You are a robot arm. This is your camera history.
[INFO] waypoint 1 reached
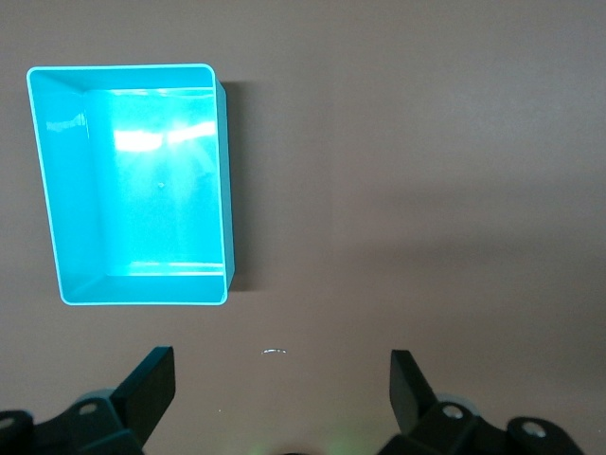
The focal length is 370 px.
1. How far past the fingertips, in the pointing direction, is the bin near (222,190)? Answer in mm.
363 mm
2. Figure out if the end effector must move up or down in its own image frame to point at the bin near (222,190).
Up
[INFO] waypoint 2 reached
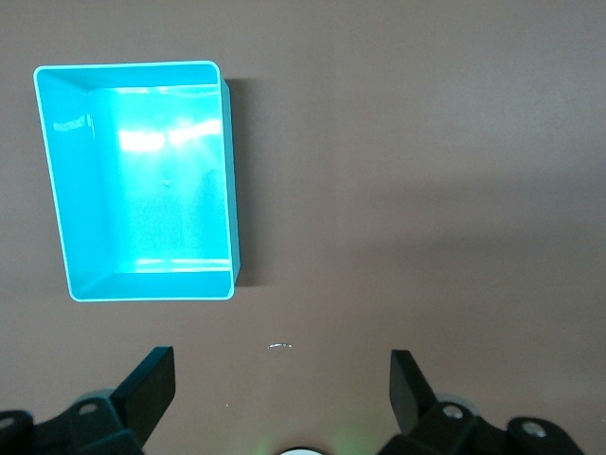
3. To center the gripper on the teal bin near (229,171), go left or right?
Left
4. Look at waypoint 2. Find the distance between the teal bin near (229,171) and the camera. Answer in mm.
533 mm
